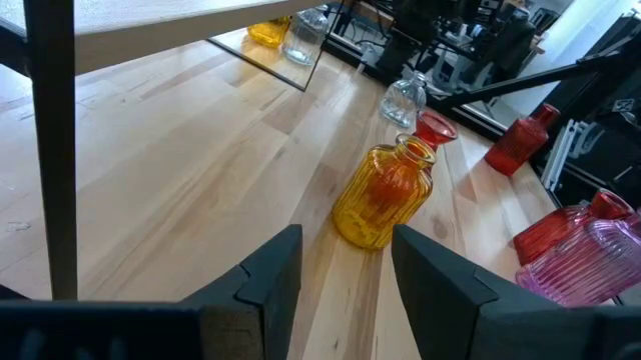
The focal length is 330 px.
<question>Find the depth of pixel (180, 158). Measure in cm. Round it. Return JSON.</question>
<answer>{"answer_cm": 27}</answer>
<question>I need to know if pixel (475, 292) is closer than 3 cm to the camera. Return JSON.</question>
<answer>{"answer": false}</answer>
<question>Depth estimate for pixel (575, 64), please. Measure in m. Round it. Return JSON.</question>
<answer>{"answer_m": 0.59}</answer>
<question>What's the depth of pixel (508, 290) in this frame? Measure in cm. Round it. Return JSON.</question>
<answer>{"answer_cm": 6}</answer>
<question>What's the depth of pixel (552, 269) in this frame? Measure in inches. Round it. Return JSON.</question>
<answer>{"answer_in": 12}</answer>
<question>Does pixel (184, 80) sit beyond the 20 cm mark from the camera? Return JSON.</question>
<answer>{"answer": true}</answer>
